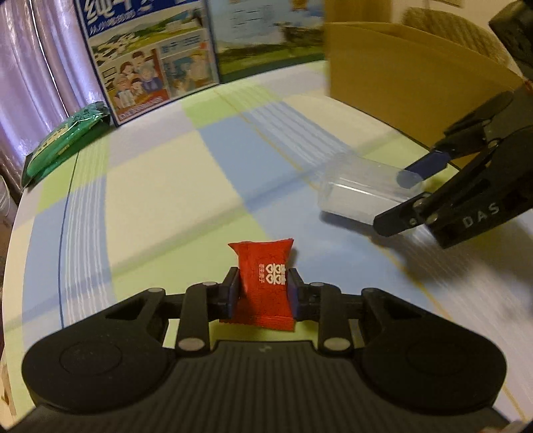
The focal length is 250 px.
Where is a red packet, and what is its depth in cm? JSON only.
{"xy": [266, 283], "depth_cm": 14.2}
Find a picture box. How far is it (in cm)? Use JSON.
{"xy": [150, 60], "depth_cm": 34.2}
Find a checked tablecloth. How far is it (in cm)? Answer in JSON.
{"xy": [167, 187], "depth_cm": 26.0}
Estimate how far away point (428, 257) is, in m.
0.173
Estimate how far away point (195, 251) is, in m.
0.203
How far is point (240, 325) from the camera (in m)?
0.158
